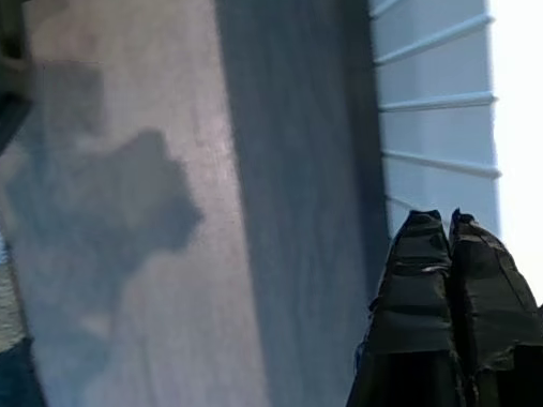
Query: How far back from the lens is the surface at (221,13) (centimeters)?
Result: roughly 58.5 cm
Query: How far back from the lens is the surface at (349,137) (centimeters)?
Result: roughly 60.3 cm
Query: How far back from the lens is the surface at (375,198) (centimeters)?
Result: roughly 61.1 cm
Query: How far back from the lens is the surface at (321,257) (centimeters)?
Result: roughly 61.3 cm
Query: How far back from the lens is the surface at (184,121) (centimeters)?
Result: roughly 59.3 cm
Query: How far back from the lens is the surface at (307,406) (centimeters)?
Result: roughly 62.6 cm
